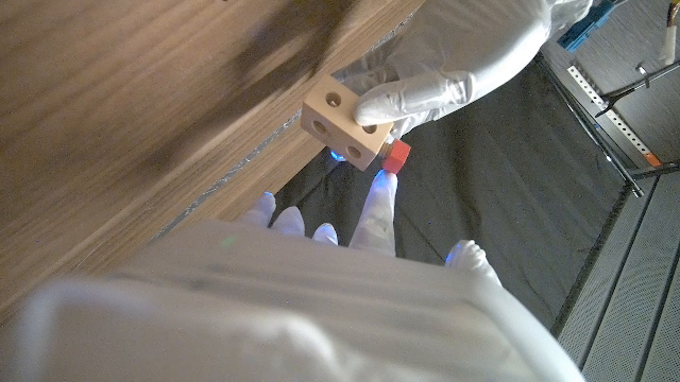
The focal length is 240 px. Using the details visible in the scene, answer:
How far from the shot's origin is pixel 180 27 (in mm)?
124

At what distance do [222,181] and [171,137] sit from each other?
0.122 metres

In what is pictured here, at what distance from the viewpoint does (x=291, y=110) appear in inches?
11.75

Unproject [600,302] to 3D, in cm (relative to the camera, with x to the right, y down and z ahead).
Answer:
(128.6, 48.2, 118.6)

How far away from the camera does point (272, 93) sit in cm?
23.8

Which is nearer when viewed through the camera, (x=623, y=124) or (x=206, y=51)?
(x=206, y=51)

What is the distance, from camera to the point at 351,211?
587 mm

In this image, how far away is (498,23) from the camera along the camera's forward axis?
15.3cm

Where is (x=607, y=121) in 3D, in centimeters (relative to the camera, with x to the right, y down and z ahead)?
(164.4, -44.9, 148.0)

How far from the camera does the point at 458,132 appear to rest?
2.301 feet

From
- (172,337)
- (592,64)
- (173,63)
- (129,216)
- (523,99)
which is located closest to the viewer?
(172,337)

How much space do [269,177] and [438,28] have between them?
0.339 metres

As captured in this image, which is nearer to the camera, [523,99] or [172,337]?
[172,337]

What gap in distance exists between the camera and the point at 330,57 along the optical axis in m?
0.276

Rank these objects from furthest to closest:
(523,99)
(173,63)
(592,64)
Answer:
(592,64) > (523,99) > (173,63)

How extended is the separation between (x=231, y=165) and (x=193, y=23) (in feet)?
0.549

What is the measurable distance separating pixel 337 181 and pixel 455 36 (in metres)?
0.444

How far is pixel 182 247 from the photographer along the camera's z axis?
66 mm

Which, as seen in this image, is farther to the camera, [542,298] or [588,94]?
[588,94]

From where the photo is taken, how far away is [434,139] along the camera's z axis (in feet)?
2.227

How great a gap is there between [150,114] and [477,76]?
0.686 ft

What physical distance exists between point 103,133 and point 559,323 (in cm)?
99.5

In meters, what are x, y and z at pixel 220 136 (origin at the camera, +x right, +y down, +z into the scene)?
(-0.116, -0.055, 0.222)
